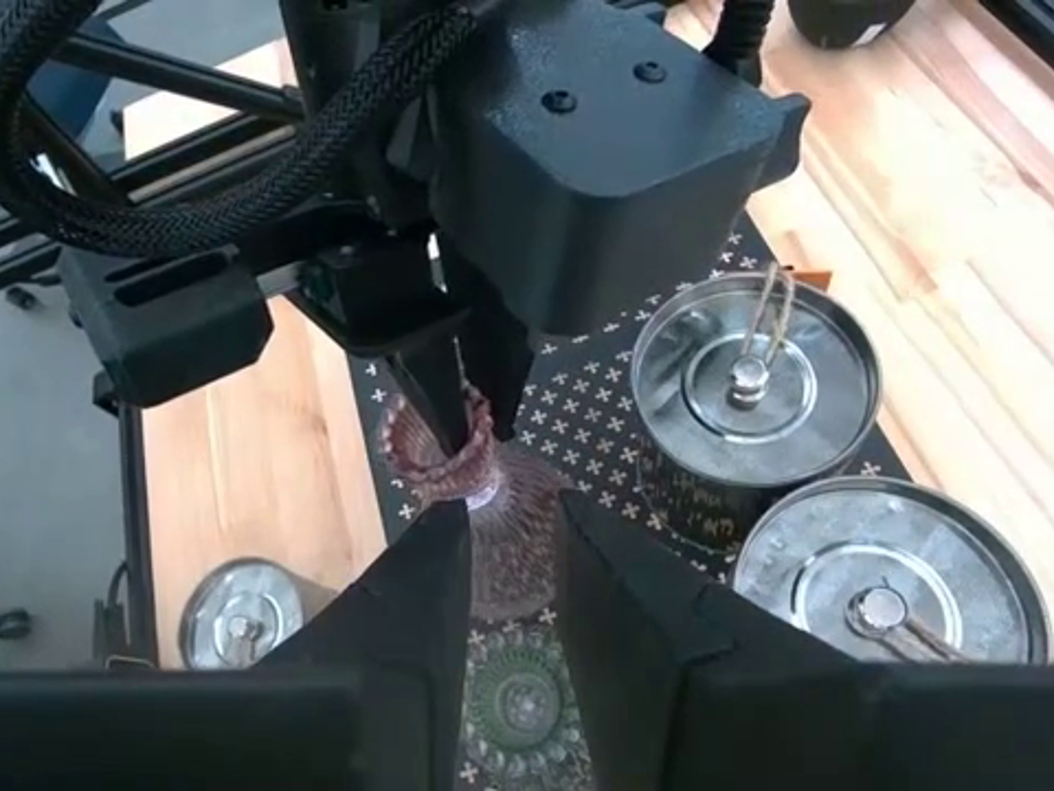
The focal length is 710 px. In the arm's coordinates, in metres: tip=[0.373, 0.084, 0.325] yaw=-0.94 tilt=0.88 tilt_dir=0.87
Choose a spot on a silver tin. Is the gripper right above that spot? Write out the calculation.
Silver tin: at (875, 559)
Where the gripper would land: (629, 703)
Offset right in the picture: about 0.082 m
Offset up in the picture: about 0.018 m
Picture right, in the arm's axes = (cos(yaw), sin(yaw)) = (cos(-0.94), sin(-0.94)) = (0.590, -0.808)
Picture up, in the arm's axes = (-sin(yaw), cos(yaw)) = (0.808, 0.590)
Move = offset right * picture right + offset up * picture up = 0.082 * (0.590, -0.808) + 0.018 * (0.808, 0.590) = (0.063, -0.056) m
Goal = tip + move = (0.373, 0.084) + (0.063, -0.056) = (0.436, 0.028) m
Distance to move = sqrt(0.063^2 + (-0.056)^2) = 0.084 m
Lined up (within 0.02 m)? 0.084 >= 0.02, so no
